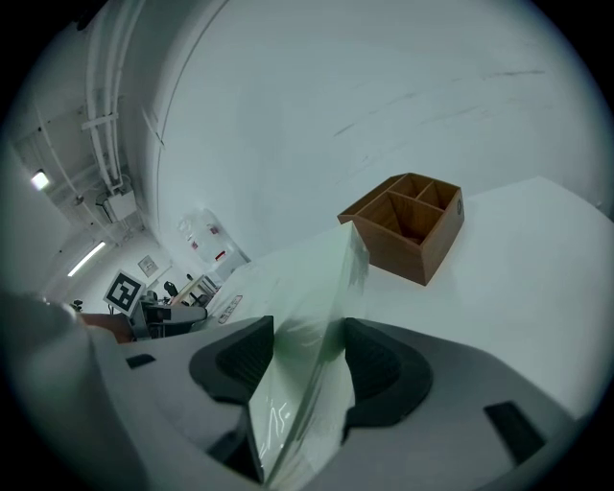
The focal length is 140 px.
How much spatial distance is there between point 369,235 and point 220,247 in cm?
124.7

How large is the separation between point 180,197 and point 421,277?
1.857 meters

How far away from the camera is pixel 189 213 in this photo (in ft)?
3.249

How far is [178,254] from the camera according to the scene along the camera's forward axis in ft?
8.242

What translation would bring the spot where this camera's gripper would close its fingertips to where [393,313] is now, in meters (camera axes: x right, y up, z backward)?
(0.131, -0.046, -0.073)

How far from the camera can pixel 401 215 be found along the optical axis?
252 mm

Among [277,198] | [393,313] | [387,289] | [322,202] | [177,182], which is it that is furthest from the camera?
[177,182]

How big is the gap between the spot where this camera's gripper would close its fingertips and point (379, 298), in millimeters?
164

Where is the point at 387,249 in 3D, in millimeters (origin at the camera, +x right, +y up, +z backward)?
(125, -8, -211)

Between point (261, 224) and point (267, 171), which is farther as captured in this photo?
point (261, 224)

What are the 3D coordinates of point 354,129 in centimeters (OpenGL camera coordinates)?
(17.0, 41.8, -43.2)

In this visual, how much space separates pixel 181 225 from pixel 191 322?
1145 millimetres

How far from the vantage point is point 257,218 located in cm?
89.4

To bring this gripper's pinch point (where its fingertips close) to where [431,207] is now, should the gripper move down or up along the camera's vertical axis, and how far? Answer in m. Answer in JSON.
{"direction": "up", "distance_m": 0.112}

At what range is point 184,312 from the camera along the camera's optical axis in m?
0.194

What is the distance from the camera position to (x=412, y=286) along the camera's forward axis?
195 millimetres

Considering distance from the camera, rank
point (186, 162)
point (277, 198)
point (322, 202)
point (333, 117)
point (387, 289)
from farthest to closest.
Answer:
point (186, 162)
point (277, 198)
point (322, 202)
point (333, 117)
point (387, 289)

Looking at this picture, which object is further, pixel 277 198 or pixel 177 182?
pixel 177 182

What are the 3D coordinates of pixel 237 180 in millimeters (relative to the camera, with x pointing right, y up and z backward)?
(-420, 385, -779)

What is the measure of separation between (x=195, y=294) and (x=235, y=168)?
4322mm

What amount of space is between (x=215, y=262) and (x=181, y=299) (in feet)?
5.019

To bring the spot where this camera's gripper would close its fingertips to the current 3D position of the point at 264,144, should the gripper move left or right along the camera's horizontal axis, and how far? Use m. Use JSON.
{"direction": "left", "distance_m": 0.198}

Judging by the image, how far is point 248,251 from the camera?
116.9 centimetres

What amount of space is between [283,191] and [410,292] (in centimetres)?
68.3

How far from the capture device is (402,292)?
198 millimetres

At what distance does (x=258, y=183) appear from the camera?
2.414ft
